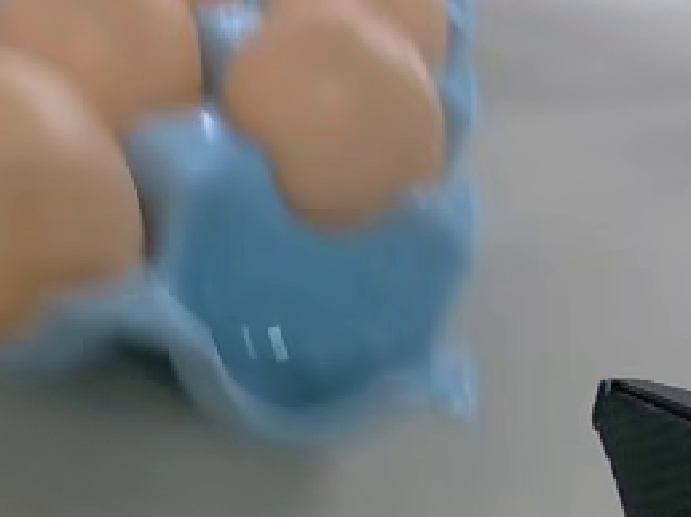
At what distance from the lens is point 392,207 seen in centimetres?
15.9

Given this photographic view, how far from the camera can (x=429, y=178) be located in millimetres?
165

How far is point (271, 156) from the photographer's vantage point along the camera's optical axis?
0.156 m

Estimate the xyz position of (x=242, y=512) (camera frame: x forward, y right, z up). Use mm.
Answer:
(144, -14, -35)

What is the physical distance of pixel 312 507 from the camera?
0.486ft

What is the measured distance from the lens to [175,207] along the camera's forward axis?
0.476 ft

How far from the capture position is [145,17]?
16.1 cm

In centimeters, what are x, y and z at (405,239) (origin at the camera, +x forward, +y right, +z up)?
(15.5, 0.8, 0.2)

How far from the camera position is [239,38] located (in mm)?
179

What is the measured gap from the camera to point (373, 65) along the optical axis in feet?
0.525

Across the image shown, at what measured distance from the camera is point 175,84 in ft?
0.537
